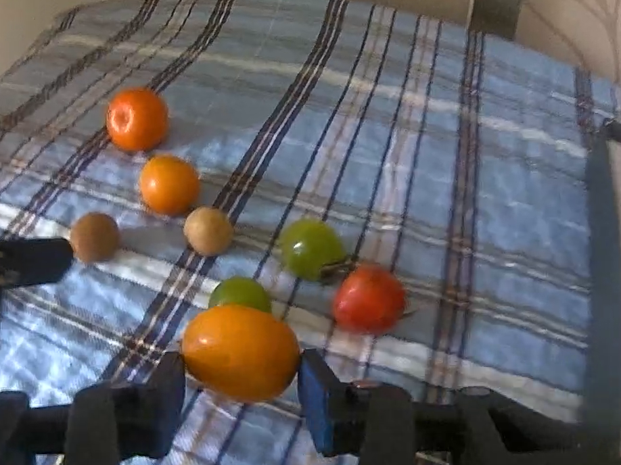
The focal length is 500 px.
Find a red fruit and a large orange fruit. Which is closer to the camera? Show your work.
Red fruit: at (371, 299), depth: about 19.6 cm
Large orange fruit: at (239, 351), depth: about 13.5 cm
Compare the depths: 13.5 < 19.6
Answer: large orange fruit
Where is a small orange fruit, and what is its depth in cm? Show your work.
Pixel: (168, 180)
Edge pixels: (140, 171), (195, 199)
Size in the image = sqrt((195 - 140)^2 + (199 - 171)^2) = 62 px
True size: about 3.3 cm
Distance from the camera = focal length * true size / size in the image = 500 * 3.3 / 62 = 26.6 cm
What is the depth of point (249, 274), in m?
0.24
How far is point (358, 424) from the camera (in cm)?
9.1
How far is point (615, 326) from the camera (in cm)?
16.3
